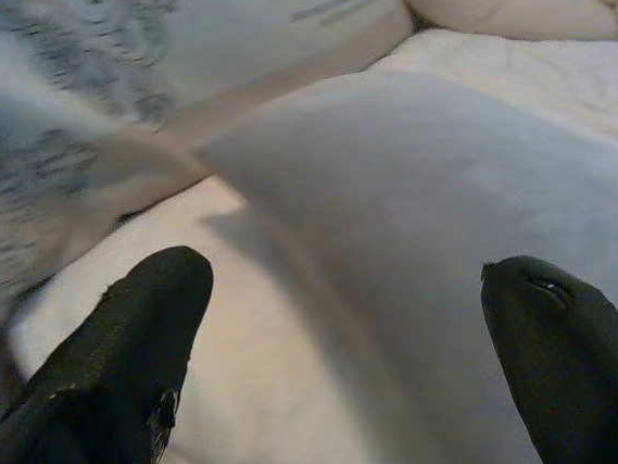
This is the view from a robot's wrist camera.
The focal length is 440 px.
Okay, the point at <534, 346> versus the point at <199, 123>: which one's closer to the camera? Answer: The point at <534, 346>
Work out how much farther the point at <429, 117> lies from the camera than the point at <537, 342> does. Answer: 217 millimeters
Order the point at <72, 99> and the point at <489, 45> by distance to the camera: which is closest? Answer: The point at <72, 99>
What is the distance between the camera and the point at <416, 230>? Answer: 228 millimeters
